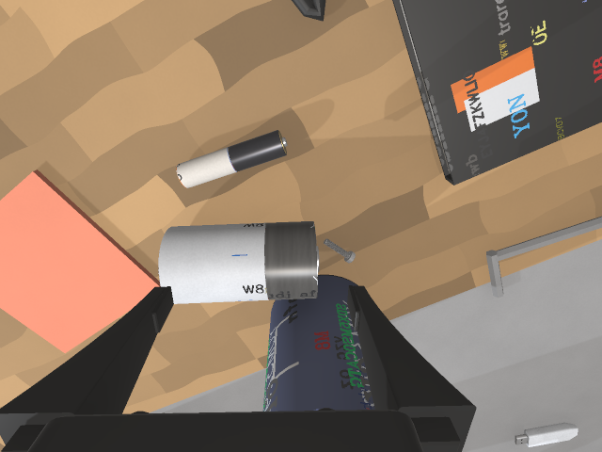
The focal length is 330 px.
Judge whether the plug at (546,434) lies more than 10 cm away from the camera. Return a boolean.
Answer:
true
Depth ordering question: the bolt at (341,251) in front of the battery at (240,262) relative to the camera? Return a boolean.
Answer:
false
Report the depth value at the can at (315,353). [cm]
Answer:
11.9 cm
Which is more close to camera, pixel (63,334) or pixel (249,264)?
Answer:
pixel (249,264)
